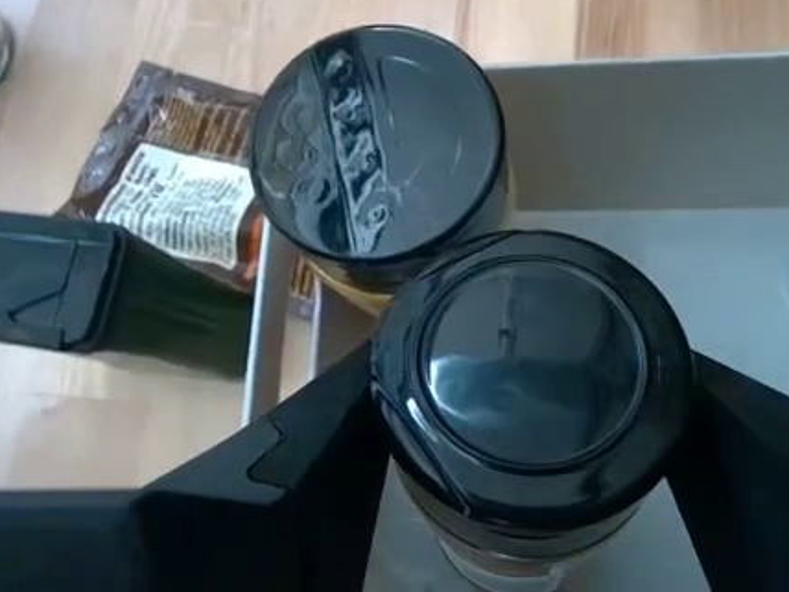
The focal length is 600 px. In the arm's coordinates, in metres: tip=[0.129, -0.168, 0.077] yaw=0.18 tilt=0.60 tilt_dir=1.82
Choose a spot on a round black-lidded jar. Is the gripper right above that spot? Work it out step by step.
Round black-lidded jar: at (376, 128)
Spot straight below the gripper: (513, 370)
Gap right in the image ~ -0.023 m
Gap up in the image ~ 0.038 m
Image right, in the arm's axes = (cos(yaw), sin(yaw)) = (cos(0.18), sin(0.18)) = (0.984, 0.179)
Image up, in the arm's axes = (-sin(yaw), cos(yaw)) = (-0.179, 0.984)
Move = gap right * image right + gap up * image up = -0.023 * (0.984, 0.179) + 0.038 * (-0.179, 0.984) = (-0.029, 0.033) m
New position = tip + move = (0.129, -0.168) + (-0.029, 0.033) = (0.100, -0.135) m
Length of the move = sqrt((-0.029)**2 + 0.033**2) = 0.044 m
Lined up (within 0.02 m)? 0.044 >= 0.02, so no
